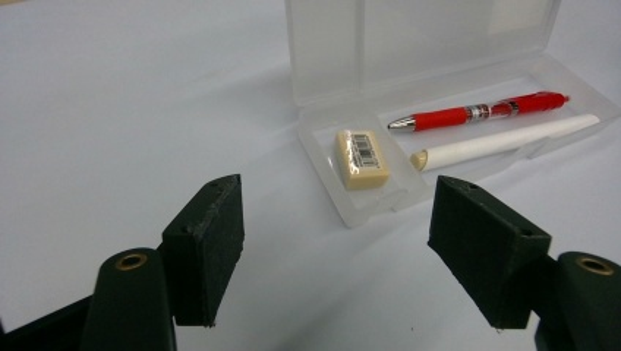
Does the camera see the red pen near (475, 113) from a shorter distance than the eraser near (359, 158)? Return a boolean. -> False
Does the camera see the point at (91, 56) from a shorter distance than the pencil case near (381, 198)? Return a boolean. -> False
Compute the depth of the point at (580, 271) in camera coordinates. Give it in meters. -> 0.061 m
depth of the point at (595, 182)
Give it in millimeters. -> 202 mm
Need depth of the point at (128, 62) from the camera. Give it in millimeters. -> 223 mm
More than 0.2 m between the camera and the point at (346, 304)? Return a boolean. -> False
